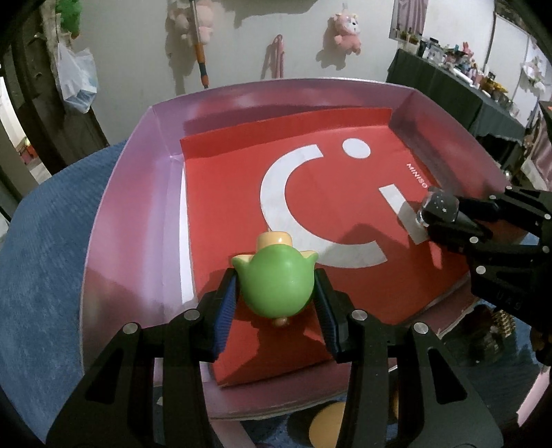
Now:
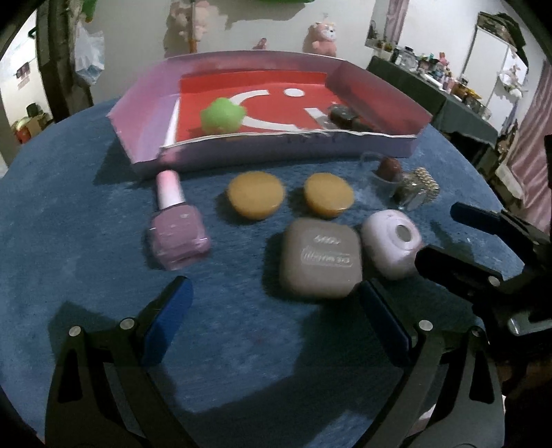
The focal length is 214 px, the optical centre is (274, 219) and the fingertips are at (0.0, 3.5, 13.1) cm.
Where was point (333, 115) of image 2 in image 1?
[428, 214]
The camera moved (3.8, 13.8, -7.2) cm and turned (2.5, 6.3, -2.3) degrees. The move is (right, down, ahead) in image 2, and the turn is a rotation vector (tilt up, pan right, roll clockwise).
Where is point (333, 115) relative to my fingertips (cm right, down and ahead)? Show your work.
Match in image 1: (428, 214)
Lens distortion: too large to triangulate
Depth by eye: about 23.1 cm
Right of the camera: about 7.1 cm
Down from the camera: about -12.7 cm
From the fingertips = (right, down, depth) - fingertips = (7.1, -12.7, 23.1) - (0.0, 3.5, 13.1) = (7.1, -16.2, 10.0) cm
Between the fingers? no
